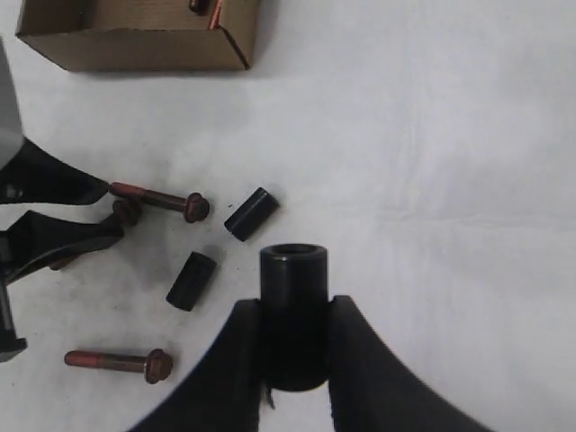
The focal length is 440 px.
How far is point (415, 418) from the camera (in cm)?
6.6
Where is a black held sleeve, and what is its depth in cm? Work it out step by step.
Location: (294, 307)
Edges: (294, 244), (294, 391)
Size in the image = 391 - 244 = 147 px
Actual size: about 3.6 cm
Depth = focal length * actual size / size in the image = 440 * 3.6 / 147 = 10.8 cm
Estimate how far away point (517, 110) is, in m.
0.258
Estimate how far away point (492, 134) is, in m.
0.257
